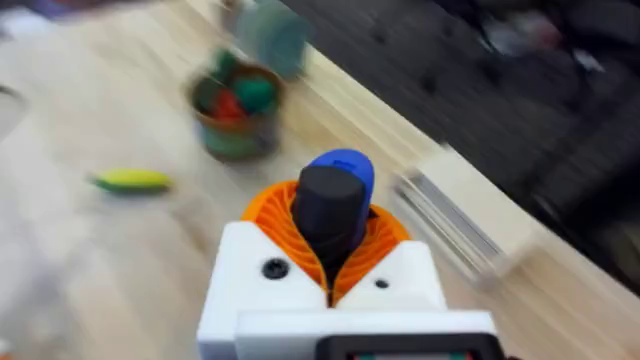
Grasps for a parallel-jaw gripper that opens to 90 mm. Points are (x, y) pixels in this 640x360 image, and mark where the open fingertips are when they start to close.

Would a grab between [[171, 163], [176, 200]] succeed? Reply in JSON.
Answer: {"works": false, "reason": "slips"}

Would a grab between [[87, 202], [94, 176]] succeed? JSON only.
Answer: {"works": false, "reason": "slips"}

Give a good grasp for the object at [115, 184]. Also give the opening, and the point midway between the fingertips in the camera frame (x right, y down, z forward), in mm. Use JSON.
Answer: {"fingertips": [[113, 206], [156, 169]], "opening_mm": 75, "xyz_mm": [-258, 18, 501]}

